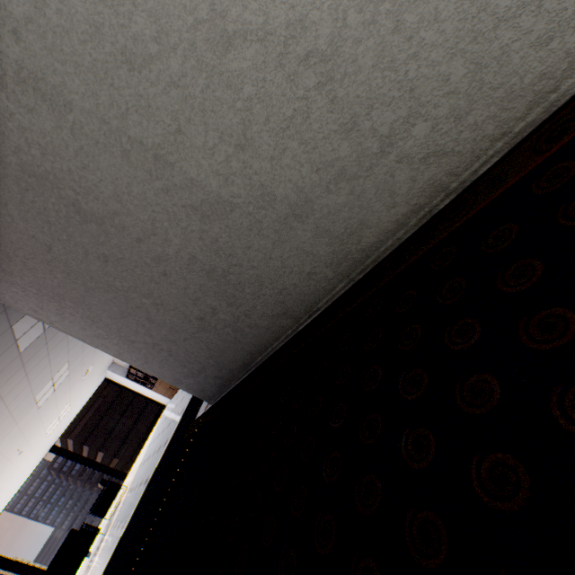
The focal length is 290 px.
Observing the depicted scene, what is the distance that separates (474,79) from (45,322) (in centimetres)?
464

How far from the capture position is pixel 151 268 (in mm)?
2406

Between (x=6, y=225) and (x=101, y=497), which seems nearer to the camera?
(x=6, y=225)

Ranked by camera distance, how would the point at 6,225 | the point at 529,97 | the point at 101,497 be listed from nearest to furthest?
the point at 529,97 < the point at 6,225 < the point at 101,497

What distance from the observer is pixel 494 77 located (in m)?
1.14

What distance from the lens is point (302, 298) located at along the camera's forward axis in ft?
7.29

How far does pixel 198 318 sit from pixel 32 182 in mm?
1590

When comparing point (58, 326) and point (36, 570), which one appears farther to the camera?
point (36, 570)

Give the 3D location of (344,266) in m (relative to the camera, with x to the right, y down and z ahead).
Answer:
(0.38, -0.14, 1.92)

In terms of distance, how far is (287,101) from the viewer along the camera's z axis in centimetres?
136

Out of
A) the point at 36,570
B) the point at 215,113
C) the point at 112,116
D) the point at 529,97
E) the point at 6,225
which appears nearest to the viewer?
the point at 529,97

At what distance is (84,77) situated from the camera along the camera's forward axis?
1.51 meters

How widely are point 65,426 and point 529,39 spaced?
15029 millimetres

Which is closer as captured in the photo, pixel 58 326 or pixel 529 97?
pixel 529 97

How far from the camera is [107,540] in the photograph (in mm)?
6305

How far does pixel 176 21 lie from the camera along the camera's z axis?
1.26 meters

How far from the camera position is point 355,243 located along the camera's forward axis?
5.87 feet

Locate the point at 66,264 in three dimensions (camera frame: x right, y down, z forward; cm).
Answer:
(-205, -21, 266)

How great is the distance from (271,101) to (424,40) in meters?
0.67

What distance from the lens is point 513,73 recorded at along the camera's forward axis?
1.12 m

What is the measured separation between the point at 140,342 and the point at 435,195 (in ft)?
10.8

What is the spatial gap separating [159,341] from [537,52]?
3.52 meters

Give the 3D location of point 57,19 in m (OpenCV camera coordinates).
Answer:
(-1.09, -1.27, 1.36)
